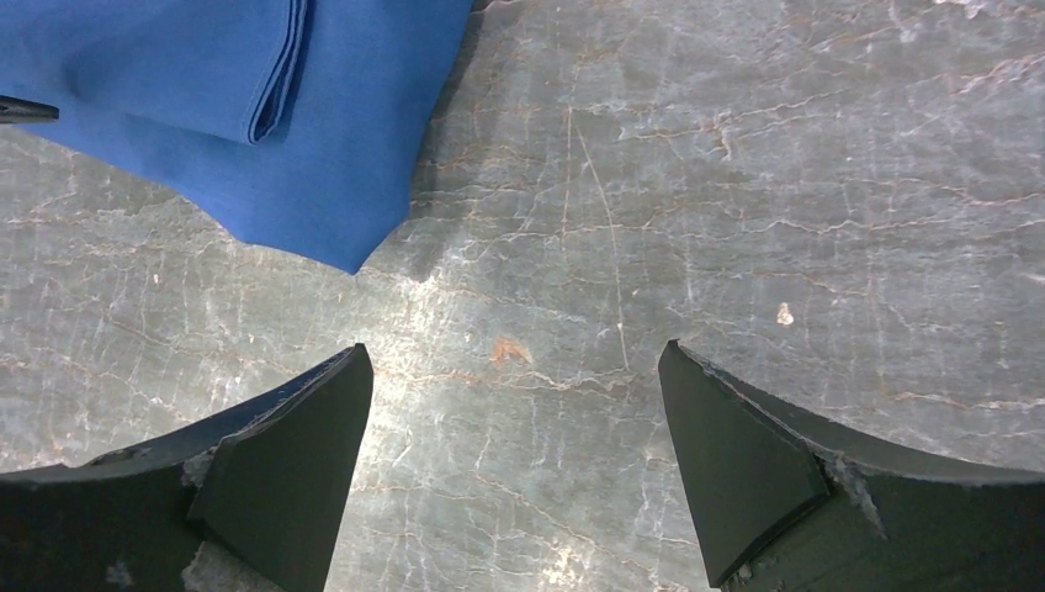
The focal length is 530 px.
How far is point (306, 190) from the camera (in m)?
0.21
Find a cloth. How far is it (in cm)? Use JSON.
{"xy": [255, 101], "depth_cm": 18.6}
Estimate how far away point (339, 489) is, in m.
0.12
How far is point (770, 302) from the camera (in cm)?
23.2
